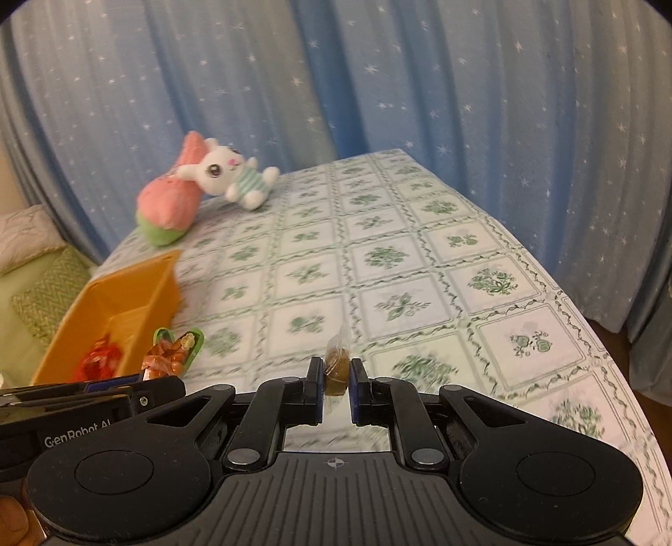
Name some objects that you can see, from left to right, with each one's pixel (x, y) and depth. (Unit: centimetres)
- red wrapped candy: [101, 363], 30.9 cm
- orange box: [128, 304], 43.5 cm
- pink plush toy: [167, 206], 51.8 cm
- white bunny plush toy: [223, 170], 55.5 cm

